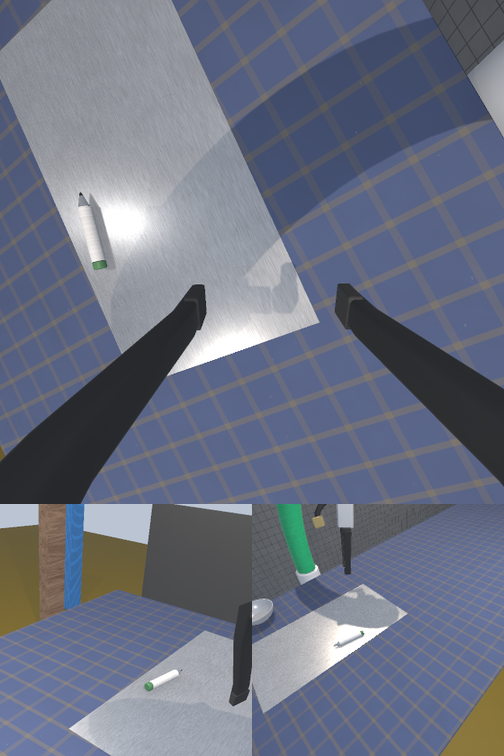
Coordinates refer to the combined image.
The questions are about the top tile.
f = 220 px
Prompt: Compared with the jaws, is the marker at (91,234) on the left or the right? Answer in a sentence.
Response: Relative to my fingers, the marker at (91,234) is on my left.

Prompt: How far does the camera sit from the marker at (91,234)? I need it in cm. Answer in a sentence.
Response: The estimated depth of the marker at (91,234) from the camera is 24.2 cm.

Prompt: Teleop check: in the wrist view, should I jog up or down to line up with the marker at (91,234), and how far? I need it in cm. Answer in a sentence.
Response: In the gripper's frame, the marker at (91,234) sits relative to its pointing line, up or down, at 1.1 cm up.

